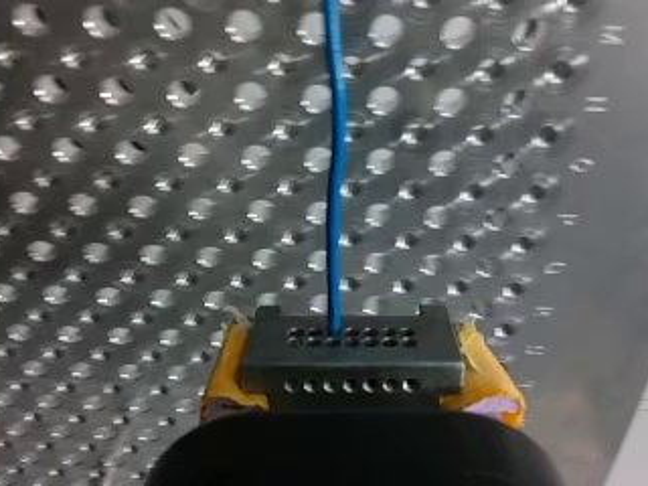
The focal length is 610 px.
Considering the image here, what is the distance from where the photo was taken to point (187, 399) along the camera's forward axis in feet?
0.866

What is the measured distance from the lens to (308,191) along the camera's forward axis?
20.4cm

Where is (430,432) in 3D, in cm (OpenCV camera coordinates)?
(1.4, 2.4, 7.7)

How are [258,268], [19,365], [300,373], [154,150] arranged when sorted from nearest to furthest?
1. [300,373]
2. [154,150]
3. [258,268]
4. [19,365]

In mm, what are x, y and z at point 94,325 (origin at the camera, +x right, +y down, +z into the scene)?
(-90, 32, 242)

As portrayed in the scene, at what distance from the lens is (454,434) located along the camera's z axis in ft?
0.251

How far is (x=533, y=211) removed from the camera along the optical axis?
203 mm

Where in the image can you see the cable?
(337, 183)

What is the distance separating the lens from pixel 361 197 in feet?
0.669

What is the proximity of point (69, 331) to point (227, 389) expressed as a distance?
156 millimetres

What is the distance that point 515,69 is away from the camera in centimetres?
17.7

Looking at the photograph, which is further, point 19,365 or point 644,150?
point 19,365

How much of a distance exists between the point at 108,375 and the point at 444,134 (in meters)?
0.170

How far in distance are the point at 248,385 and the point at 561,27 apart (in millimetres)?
131

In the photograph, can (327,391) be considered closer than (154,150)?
Yes

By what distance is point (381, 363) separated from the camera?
110mm

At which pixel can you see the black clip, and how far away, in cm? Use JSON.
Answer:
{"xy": [355, 355], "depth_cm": 11.2}

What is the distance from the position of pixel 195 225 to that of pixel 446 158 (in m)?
0.089

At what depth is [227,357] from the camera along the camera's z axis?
4.71 inches
